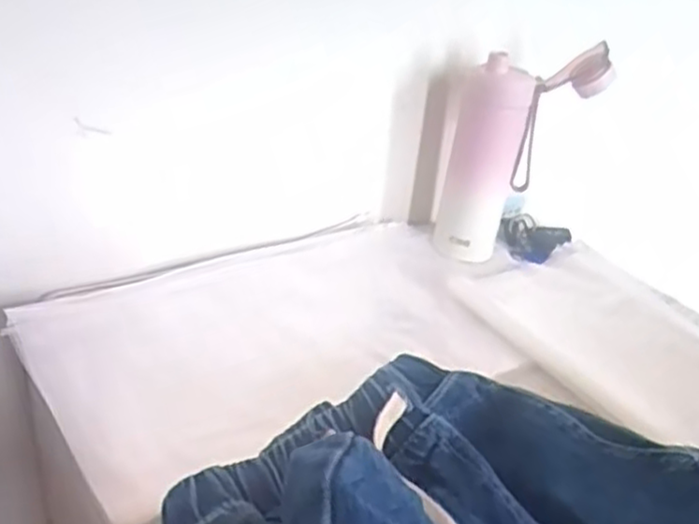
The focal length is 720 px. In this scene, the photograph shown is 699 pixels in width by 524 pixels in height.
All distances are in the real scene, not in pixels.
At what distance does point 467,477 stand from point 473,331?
28.2 centimetres

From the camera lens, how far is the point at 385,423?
43.9 centimetres

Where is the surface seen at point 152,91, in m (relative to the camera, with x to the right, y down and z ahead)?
(-0.170, -0.149, 0.634)

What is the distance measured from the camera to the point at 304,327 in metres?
0.67

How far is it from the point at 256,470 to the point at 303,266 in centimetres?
34.4

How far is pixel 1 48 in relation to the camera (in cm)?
54.4

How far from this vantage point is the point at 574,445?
0.47 meters

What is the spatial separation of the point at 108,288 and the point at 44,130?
0.15 metres

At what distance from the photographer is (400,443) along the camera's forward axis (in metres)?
0.44

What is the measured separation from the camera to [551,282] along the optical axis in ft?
2.50

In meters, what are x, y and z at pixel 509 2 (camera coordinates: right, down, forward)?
(0.189, -0.307, 0.838)

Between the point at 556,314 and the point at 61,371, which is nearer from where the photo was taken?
the point at 61,371

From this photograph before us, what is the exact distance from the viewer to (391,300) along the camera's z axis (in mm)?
718

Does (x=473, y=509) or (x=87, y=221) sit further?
(x=87, y=221)

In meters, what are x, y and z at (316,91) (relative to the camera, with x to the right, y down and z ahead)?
(-0.033, -0.173, 0.731)

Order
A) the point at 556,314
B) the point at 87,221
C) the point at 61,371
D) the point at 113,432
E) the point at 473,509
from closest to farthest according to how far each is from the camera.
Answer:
1. the point at 473,509
2. the point at 113,432
3. the point at 61,371
4. the point at 556,314
5. the point at 87,221

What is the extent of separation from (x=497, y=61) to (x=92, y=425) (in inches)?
20.61

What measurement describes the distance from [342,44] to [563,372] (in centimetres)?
36.7

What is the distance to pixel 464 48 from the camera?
2.766ft

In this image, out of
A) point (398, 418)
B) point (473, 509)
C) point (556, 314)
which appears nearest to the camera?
point (473, 509)

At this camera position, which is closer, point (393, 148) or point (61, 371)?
point (61, 371)

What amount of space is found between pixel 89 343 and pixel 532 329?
0.39 m

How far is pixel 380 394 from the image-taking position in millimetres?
451
